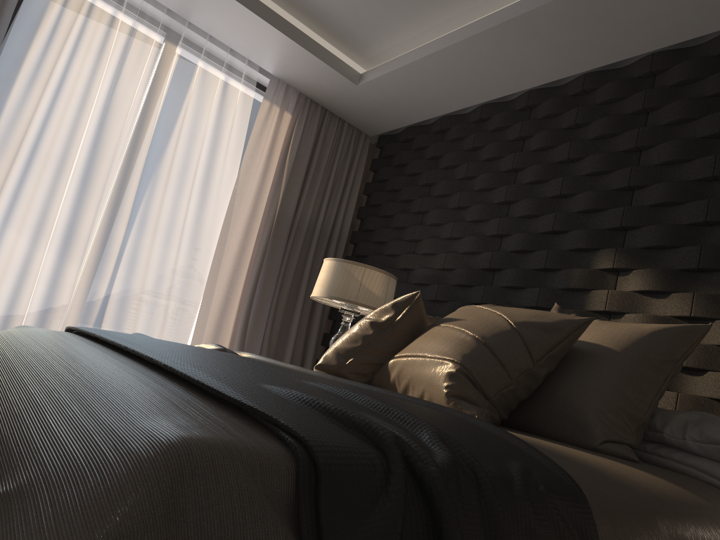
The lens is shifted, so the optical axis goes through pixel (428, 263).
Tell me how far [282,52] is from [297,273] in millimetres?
1547

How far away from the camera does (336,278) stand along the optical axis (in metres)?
3.30

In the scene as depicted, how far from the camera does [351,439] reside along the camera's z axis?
2.75 feet

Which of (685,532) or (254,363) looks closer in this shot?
(685,532)

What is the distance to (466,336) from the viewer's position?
1.90 m

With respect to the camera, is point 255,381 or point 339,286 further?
point 339,286

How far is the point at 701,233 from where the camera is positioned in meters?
2.55

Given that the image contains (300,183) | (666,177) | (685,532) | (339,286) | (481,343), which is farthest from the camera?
(300,183)

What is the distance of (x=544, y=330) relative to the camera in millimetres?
1901

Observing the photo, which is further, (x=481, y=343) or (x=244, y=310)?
(x=244, y=310)

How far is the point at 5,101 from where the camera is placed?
320 centimetres

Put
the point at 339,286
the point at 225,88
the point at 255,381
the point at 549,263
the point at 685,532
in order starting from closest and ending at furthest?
the point at 255,381
the point at 685,532
the point at 549,263
the point at 339,286
the point at 225,88

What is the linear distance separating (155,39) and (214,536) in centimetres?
383

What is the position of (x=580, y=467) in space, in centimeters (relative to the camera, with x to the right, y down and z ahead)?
(32, 43, 130)

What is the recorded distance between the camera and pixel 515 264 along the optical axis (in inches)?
130

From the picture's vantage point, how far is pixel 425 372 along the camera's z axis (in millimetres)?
1870

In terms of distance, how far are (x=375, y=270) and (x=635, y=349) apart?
1.72 meters

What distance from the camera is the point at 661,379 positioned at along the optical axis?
1.89 meters

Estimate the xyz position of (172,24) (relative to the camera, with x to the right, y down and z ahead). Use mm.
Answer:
(-1564, -1468, 3790)

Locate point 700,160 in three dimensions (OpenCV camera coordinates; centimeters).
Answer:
(116, -44, 262)

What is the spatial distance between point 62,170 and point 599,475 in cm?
326

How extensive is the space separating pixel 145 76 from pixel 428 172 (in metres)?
1.84

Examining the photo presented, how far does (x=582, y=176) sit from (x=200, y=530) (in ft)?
9.11
